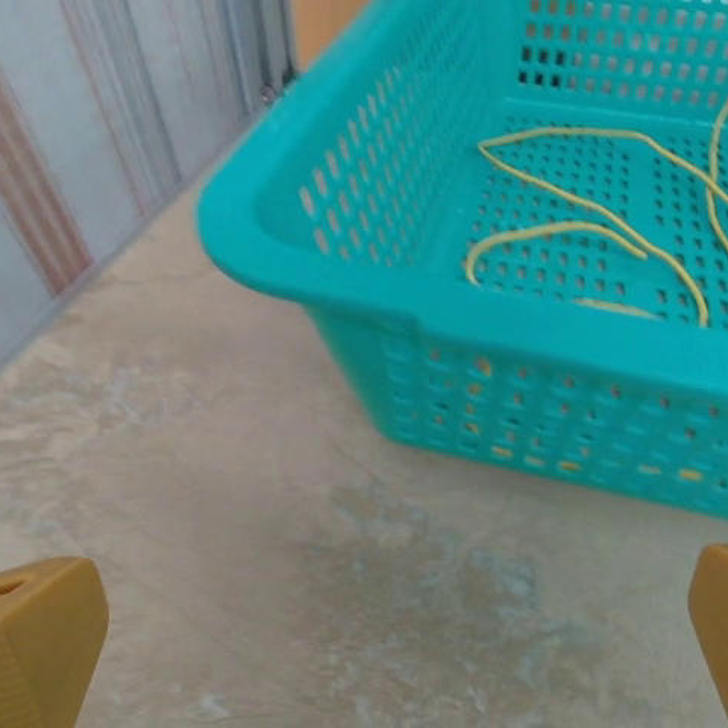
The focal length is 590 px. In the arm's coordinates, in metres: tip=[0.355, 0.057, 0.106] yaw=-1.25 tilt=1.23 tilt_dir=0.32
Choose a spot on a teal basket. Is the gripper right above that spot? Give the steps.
Teal basket: pixel (351, 208)
Spot straight below the gripper: (388, 720)
Gap right in the image ≈ -0.014 m
Gap up in the image ≈ 0.133 m
Image right, in the arm's axes = (cos(yaw), sin(yaw)) = (cos(-1.25), sin(-1.25)) = (0.315, -0.949)
Image up, in the arm's axes = (-sin(yaw), cos(yaw)) = (0.949, 0.315)
Move = gap right × image right + gap up × image up = -0.014 × (0.315, -0.949) + 0.133 × (0.949, 0.315) = (0.122, 0.055) m
Goal = tip + move = (0.355, 0.057) + (0.122, 0.055) = (0.477, 0.112) m
Distance to move = √(0.122² + 0.055²) = 0.134 m
Lined up (within 0.02 m)? 0.134 ≥ 0.02, so no
